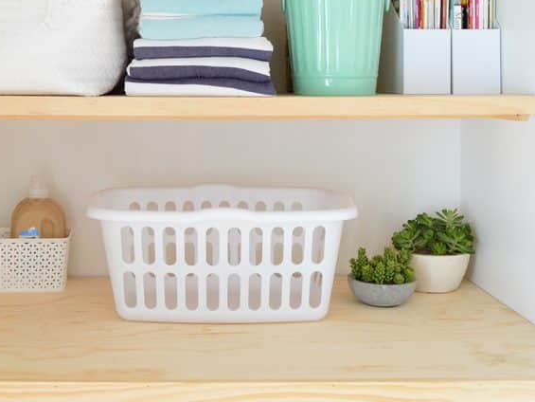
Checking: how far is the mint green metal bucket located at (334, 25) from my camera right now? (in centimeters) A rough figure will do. 269
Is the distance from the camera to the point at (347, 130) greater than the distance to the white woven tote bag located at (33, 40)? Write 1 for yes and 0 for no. 1
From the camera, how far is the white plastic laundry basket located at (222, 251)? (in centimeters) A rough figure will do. 270
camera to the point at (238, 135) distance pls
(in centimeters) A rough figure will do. 308
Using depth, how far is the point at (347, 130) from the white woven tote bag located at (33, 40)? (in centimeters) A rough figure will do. 87
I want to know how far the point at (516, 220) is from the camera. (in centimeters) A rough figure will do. 275
